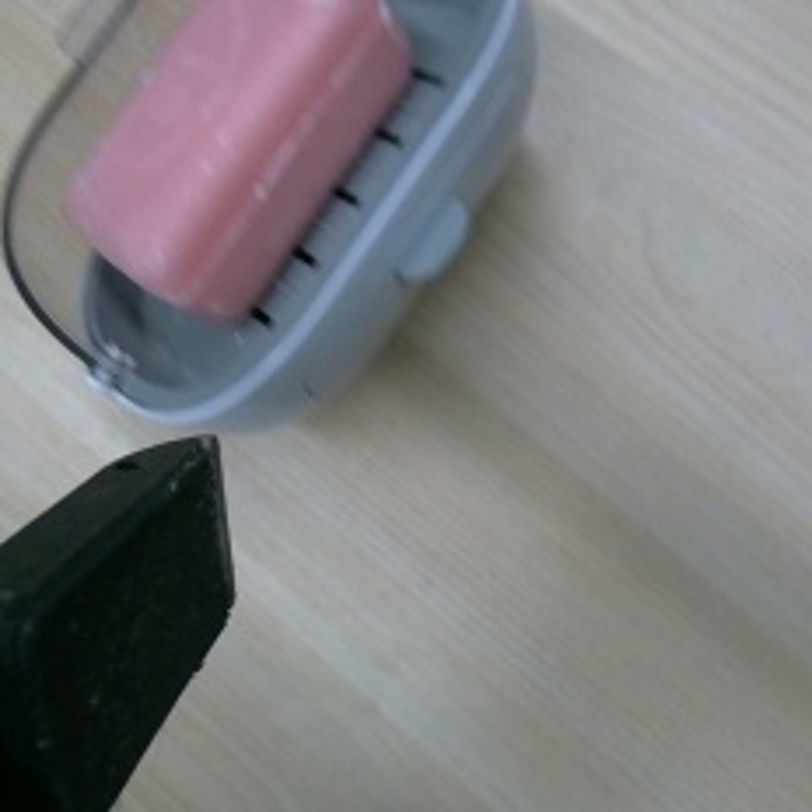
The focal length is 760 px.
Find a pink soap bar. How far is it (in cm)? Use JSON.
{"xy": [260, 99], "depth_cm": 14.8}
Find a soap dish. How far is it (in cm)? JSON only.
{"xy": [204, 376], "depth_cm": 17.1}
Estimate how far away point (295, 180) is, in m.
0.15
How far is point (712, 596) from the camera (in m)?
0.20
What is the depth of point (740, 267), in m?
0.20
